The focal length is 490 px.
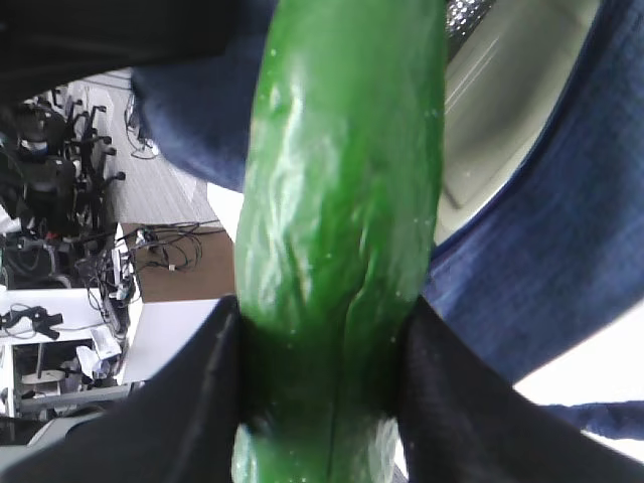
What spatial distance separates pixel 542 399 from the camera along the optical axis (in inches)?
11.08

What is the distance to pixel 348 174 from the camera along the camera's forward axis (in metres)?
0.086

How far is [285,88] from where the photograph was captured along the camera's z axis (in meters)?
0.088

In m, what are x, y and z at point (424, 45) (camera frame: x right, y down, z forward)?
(0.018, -0.031, 0.087)

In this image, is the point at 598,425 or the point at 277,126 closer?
the point at 277,126

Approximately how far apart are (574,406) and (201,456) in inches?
10.01

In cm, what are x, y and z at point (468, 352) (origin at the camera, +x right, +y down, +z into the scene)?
(2.6, 2.3, 8.9)

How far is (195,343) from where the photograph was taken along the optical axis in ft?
0.302

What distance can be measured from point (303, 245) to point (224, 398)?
1.22 inches

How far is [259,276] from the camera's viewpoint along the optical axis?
96mm

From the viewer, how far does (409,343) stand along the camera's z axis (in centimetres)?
9.7

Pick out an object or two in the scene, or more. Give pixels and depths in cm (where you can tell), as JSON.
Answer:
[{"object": "lunch box", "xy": [503, 112]}, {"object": "cucumber", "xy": [342, 181], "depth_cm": 8.6}]

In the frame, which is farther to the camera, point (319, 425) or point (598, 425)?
point (598, 425)

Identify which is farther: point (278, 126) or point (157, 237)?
point (157, 237)

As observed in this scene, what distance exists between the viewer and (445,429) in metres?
0.074

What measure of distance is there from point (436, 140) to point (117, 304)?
1.646m

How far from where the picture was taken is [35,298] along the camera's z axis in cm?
148.6
